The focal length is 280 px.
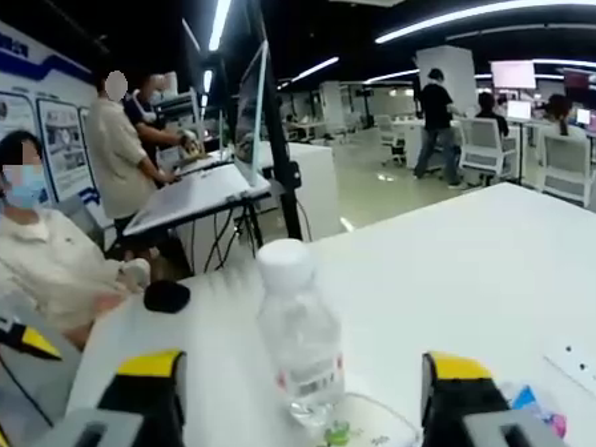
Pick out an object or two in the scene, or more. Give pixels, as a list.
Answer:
- water bottle (298, 334)

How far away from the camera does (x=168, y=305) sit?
16.08 inches

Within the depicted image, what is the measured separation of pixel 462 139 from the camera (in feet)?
8.32

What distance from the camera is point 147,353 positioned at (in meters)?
0.32

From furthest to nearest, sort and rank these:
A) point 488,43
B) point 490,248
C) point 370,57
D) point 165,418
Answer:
point 370,57, point 488,43, point 490,248, point 165,418

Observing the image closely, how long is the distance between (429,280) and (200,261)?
5.688 ft

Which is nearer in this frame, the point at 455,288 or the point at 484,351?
the point at 484,351

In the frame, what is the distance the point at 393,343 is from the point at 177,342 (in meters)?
0.29

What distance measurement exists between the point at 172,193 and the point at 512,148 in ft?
11.25

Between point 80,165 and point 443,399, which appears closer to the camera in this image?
point 443,399

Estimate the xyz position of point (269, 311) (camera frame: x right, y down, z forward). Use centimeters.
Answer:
(-1.9, 5.8, 17.7)

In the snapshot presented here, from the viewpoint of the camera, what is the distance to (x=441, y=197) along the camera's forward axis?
281.9 centimetres

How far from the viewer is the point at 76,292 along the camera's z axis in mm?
553

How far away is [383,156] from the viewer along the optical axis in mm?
4971

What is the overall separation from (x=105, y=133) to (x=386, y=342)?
1.43 m

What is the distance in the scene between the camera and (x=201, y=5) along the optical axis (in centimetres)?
254.1

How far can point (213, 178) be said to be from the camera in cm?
62.4

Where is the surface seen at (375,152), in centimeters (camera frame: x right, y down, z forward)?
(153.8, -142.0, 525.8)
